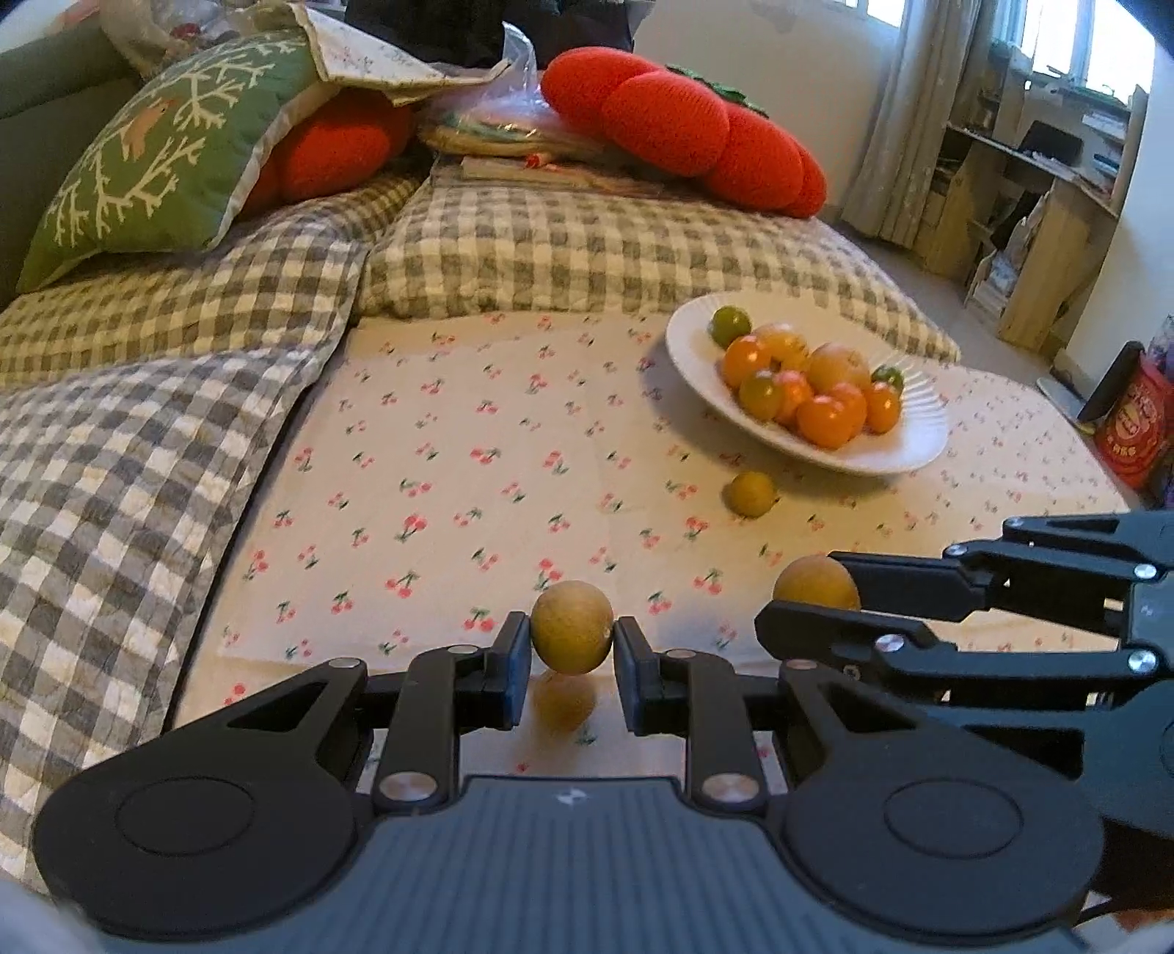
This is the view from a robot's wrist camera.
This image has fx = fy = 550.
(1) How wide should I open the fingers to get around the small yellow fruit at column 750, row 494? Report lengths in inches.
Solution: 1.1 inches
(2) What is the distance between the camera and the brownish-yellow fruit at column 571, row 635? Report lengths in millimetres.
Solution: 145 millimetres
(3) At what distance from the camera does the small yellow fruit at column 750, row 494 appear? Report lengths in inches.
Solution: 11.5 inches
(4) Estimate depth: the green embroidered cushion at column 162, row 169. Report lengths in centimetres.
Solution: 29.8 centimetres
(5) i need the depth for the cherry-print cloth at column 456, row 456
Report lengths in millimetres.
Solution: 319 millimetres
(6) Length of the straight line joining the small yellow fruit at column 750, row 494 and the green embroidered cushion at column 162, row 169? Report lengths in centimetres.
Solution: 52.4 centimetres
